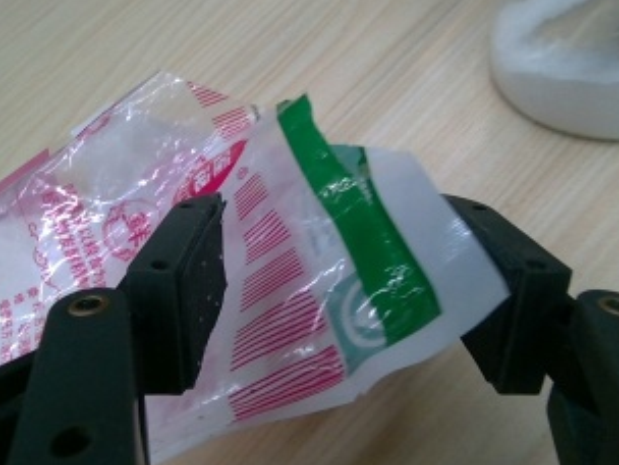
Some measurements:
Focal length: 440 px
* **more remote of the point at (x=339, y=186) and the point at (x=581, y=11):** The point at (x=581, y=11)
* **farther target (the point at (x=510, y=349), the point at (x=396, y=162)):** The point at (x=396, y=162)
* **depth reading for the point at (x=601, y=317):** 6.7cm
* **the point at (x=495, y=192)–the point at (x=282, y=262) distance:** 7.9cm
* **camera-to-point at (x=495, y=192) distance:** 14.1cm
